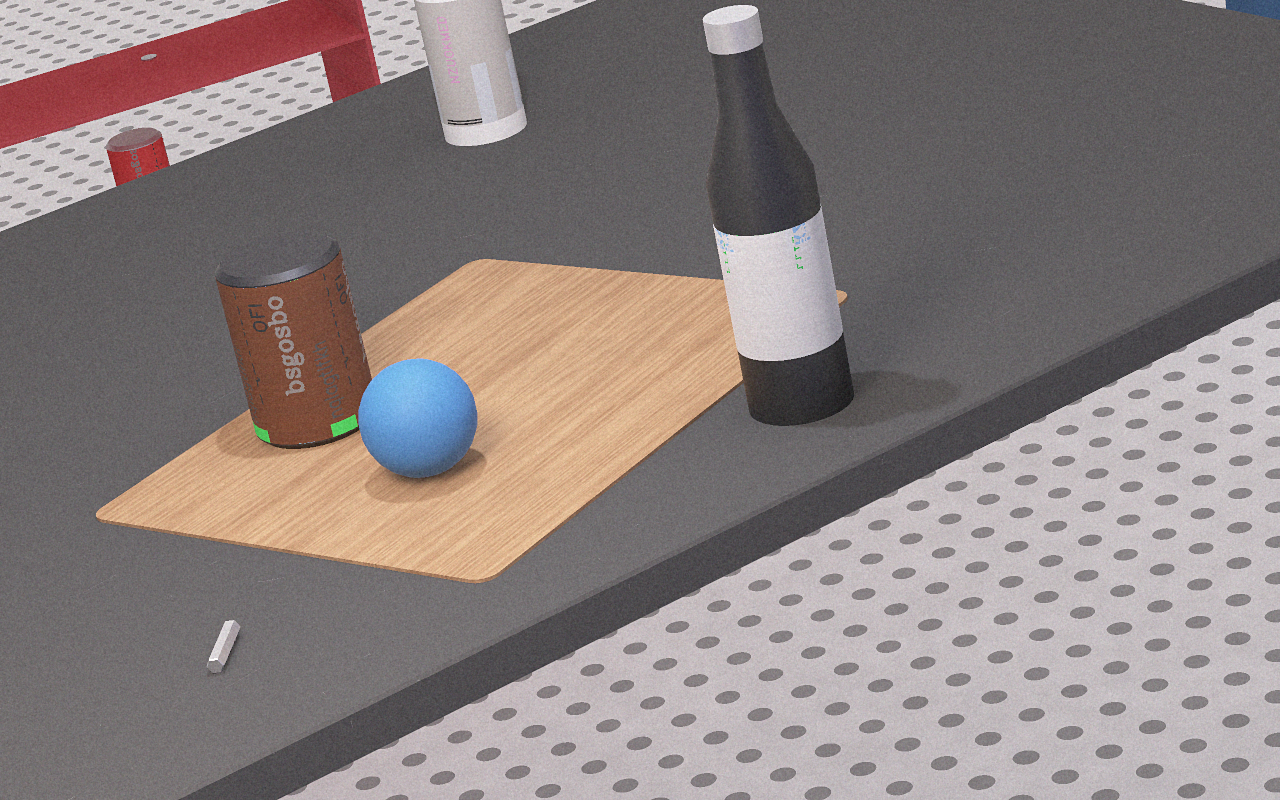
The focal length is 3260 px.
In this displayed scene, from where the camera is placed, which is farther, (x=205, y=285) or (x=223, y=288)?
(x=205, y=285)

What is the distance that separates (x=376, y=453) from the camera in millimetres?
1814

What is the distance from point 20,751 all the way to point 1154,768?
1671 mm

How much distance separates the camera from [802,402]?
180.6 centimetres

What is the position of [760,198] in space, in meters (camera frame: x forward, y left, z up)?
(1.758, -0.065, 0.108)

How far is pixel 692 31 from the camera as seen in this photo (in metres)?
2.50

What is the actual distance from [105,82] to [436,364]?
2035 mm

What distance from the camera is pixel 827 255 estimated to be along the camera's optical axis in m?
1.79

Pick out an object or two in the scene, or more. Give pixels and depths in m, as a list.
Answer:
- bottle (771, 238): 1.767 m
- can (295, 338): 1.873 m

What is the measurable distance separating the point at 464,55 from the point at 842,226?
1.248 ft

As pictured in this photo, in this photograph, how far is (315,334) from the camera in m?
1.88

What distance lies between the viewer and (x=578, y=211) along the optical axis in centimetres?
218.6

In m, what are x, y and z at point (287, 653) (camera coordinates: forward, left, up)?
(1.676, 0.181, -0.130)

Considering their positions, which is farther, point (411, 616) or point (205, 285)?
point (205, 285)

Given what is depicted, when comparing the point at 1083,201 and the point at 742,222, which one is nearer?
the point at 742,222

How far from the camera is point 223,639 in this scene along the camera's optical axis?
168.5 cm

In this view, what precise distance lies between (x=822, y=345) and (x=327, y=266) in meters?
0.29

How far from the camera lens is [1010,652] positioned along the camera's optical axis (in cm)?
334.3
